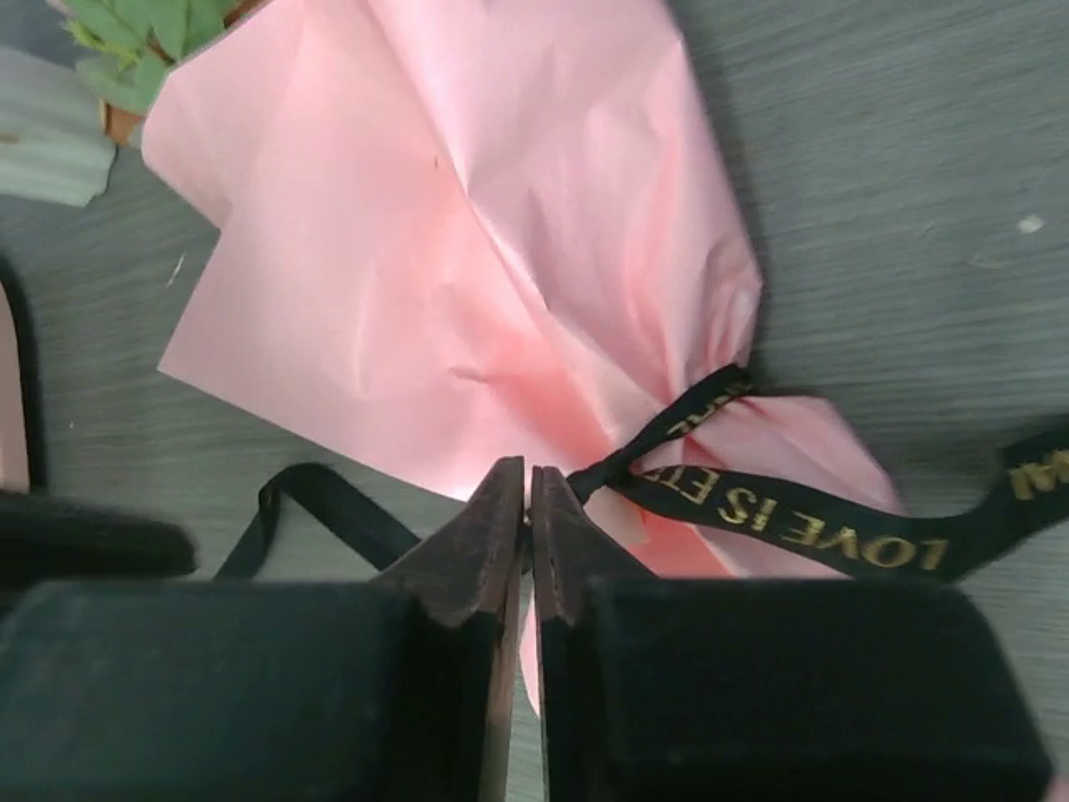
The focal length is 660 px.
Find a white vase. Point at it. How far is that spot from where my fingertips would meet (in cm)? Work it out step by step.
Where the fingertips would meet: at (524, 479), depth ~ 14.9 cm
White vase: at (57, 154), depth ~ 37.6 cm
Forward = object depth - fingertip depth = 37.6 - 14.9 = 22.7 cm
Right of the fingertips ~ -27.6 cm
Down from the fingertips ~ -16.1 cm
Total distance = sqrt(forward**2 + right**2 + down**2) = sqrt(22.7**2 + (-27.6)**2 + (-16.1)**2) = 39.2 cm
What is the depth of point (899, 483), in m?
0.202
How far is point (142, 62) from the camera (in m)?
0.282
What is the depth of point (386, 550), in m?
0.306
